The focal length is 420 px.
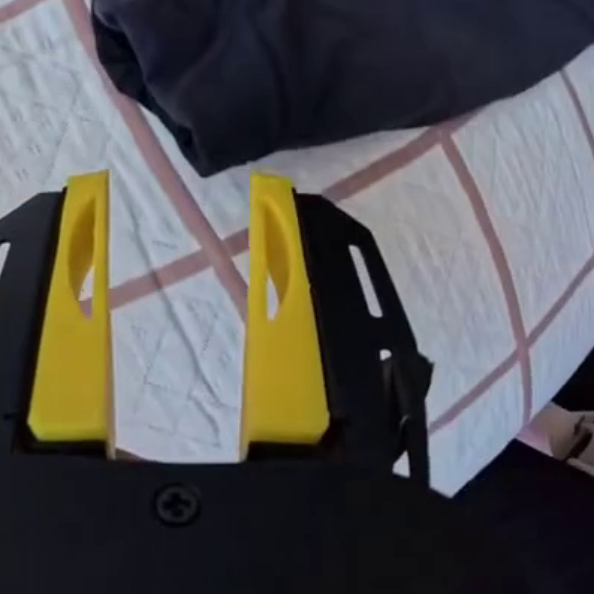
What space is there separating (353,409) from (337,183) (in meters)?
0.180

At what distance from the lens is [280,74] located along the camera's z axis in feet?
0.634

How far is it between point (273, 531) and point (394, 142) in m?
0.236

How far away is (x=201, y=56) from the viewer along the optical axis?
0.593ft

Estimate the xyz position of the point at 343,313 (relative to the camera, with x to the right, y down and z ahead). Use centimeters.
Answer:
(1.0, 0.4, 9.0)

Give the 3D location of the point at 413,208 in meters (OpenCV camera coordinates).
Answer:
(0.074, -0.051, 0.258)

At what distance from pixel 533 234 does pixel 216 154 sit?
24.9 centimetres

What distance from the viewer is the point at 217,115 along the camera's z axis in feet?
0.610

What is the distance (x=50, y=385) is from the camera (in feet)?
0.210

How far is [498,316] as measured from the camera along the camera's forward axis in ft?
0.985

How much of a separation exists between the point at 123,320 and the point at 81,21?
16.2 cm

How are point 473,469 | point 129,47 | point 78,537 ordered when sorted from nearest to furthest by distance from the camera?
point 78,537 < point 129,47 < point 473,469

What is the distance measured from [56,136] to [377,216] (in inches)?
7.33

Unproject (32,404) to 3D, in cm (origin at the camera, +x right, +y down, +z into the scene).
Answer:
(-4.2, 2.1, 6.1)

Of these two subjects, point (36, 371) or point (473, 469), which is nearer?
point (36, 371)

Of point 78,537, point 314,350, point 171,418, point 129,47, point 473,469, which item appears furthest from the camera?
point 473,469

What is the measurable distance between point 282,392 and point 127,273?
5.88 inches

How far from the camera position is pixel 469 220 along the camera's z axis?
0.906 ft

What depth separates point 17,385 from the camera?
6.2 cm

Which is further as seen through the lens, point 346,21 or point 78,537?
point 346,21

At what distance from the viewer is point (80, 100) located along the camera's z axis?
173mm

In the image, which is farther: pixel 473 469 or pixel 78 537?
pixel 473 469

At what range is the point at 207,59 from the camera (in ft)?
0.595
